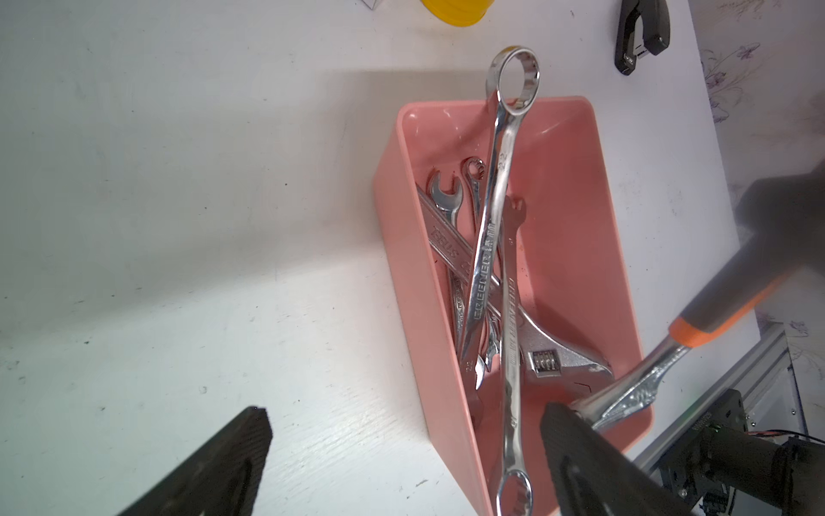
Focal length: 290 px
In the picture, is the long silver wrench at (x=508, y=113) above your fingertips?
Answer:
yes
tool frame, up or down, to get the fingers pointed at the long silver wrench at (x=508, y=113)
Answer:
up
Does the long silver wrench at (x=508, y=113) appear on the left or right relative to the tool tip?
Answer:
right
